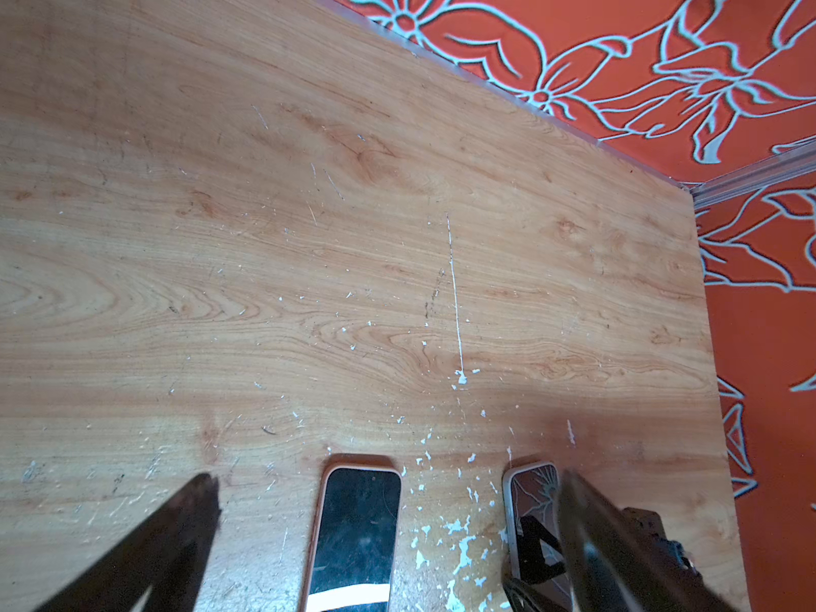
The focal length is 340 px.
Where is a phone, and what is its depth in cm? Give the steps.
Pixel: (355, 530)
Edge pixels: (312, 535), (395, 544)
Size in the image = √((395 - 312)² + (544 - 535)²) = 83 px
True size ≈ 7.4 cm
Distance = focal length × true size / size in the image = 340 × 7.4 / 83 = 30.3 cm
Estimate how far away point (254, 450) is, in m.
0.28
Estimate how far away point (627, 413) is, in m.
0.48
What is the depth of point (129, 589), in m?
0.06
